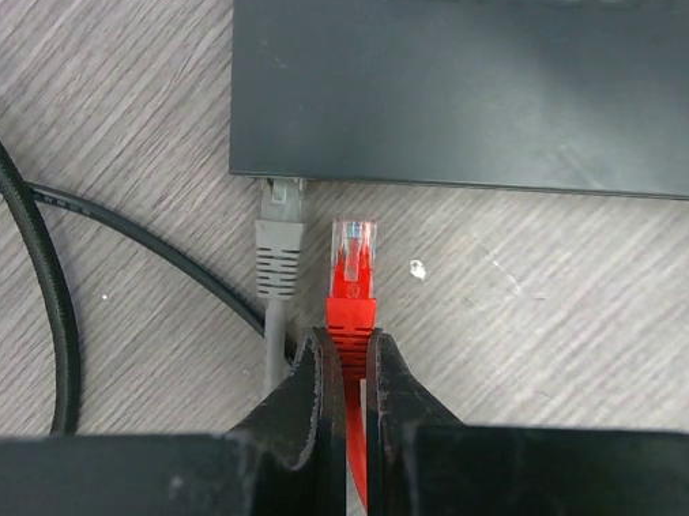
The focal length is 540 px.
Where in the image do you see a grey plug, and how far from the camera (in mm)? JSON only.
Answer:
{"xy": [281, 229], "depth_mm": 145}

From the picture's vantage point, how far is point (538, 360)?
0.160m

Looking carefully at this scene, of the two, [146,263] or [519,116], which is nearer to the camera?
[519,116]

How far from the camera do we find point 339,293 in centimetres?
14.1

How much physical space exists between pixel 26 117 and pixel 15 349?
0.071 meters

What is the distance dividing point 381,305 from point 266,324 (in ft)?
0.114

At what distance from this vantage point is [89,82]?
16.1 cm

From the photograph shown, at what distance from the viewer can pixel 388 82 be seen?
13.2 cm

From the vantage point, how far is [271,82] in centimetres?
13.4

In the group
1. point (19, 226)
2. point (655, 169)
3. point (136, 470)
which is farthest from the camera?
point (19, 226)

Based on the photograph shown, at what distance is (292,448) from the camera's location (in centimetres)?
7.0

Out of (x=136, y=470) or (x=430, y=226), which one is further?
(x=430, y=226)

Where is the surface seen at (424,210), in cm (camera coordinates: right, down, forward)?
(2.4, -1.4, 15.8)

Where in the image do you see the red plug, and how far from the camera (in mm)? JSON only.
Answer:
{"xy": [354, 270], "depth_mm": 142}

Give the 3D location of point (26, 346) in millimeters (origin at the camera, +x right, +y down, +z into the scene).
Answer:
(-99, 28, 168)

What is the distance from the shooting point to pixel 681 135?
12.9cm

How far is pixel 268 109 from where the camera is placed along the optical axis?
13.4 cm

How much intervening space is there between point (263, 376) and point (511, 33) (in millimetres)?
117

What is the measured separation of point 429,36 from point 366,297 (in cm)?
6.7
